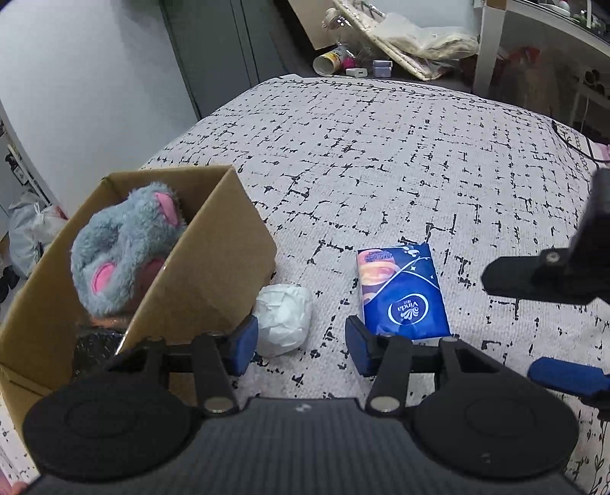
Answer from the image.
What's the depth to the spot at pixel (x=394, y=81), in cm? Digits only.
42.0
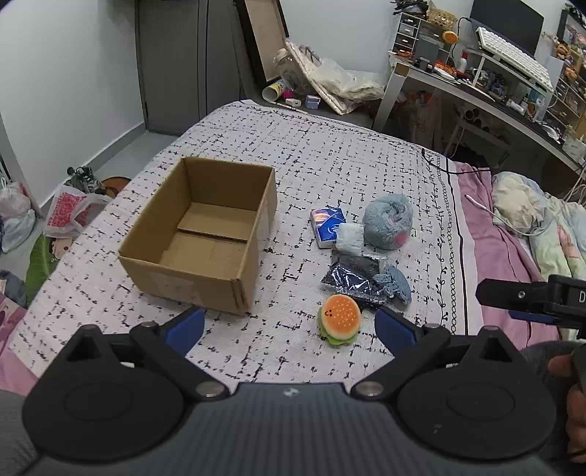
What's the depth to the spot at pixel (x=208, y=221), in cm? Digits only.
41.3
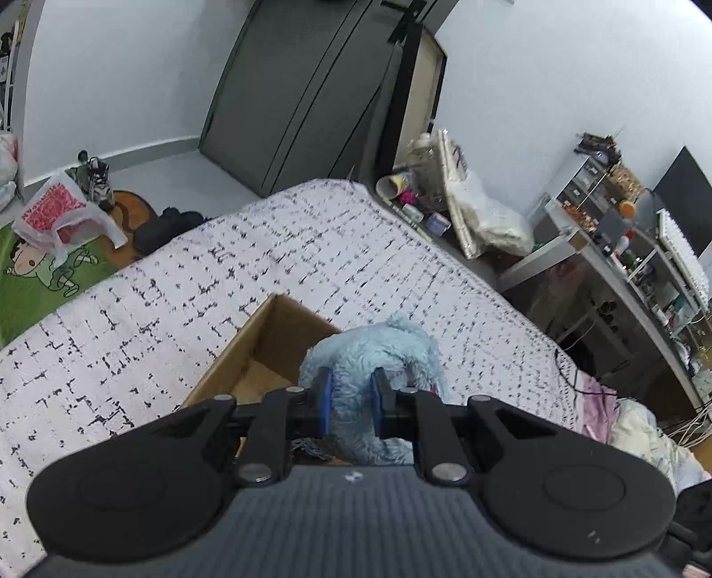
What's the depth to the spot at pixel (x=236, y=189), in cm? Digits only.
128.4
